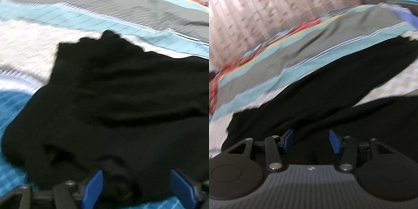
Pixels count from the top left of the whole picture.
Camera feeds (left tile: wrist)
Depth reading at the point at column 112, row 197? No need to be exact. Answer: ~18 centimeters.
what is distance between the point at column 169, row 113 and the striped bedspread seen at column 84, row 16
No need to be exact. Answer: ~42 centimeters.
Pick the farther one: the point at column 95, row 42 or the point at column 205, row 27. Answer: The point at column 205, row 27.
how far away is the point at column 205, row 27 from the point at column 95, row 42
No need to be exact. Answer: ~48 centimeters.
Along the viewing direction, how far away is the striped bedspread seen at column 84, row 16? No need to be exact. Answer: ~57 centimeters.
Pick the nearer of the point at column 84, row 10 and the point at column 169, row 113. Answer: The point at column 169, row 113.
